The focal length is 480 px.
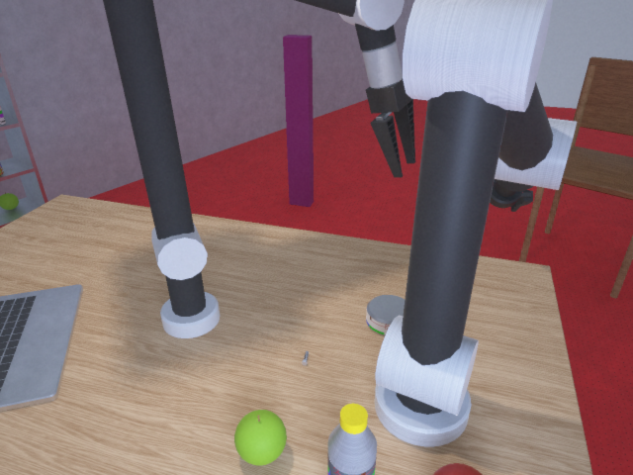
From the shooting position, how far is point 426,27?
435mm

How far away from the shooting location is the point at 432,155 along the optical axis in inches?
19.70

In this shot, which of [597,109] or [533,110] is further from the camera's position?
[597,109]

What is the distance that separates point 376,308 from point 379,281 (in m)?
0.139

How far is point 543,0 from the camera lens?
404 millimetres

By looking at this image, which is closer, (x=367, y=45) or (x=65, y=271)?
(x=367, y=45)

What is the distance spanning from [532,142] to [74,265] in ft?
3.120

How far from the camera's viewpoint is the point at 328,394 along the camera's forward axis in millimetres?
742

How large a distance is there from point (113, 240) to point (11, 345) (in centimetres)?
37.9

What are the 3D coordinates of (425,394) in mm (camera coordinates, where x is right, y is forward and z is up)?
(144, 627, -207)

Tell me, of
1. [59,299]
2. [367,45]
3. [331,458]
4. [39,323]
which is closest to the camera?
[331,458]

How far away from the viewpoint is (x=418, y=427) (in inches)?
25.51

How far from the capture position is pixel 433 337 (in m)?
0.598

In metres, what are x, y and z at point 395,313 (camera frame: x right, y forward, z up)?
(0.142, 0.857, -0.136)

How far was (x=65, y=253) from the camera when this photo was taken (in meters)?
1.104

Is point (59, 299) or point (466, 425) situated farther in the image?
point (59, 299)

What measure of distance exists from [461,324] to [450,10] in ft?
1.187

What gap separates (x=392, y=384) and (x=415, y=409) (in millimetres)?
55

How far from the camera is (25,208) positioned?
222.5 cm

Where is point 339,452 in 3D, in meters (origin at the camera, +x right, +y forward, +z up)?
(0.025, 0.521, -0.236)

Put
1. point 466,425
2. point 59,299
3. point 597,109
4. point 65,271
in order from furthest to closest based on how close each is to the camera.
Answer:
point 597,109 > point 65,271 > point 59,299 > point 466,425

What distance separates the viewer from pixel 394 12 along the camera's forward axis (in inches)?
29.76

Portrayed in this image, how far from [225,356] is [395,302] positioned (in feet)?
1.056
